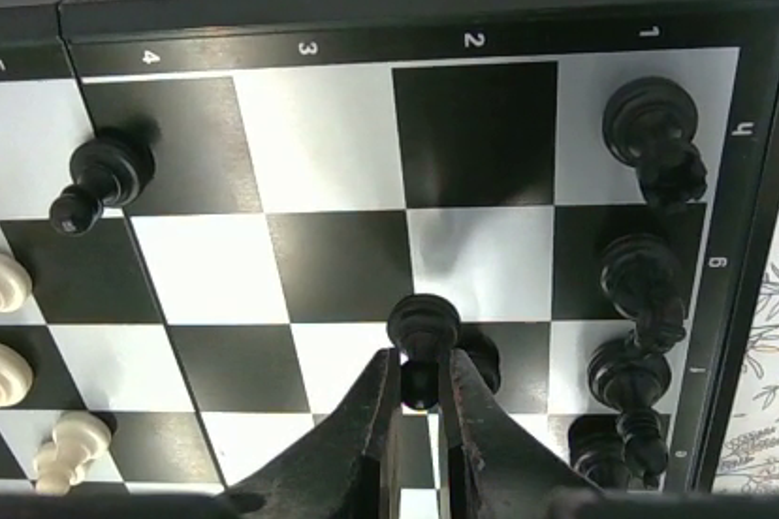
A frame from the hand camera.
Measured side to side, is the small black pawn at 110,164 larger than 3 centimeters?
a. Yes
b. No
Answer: b
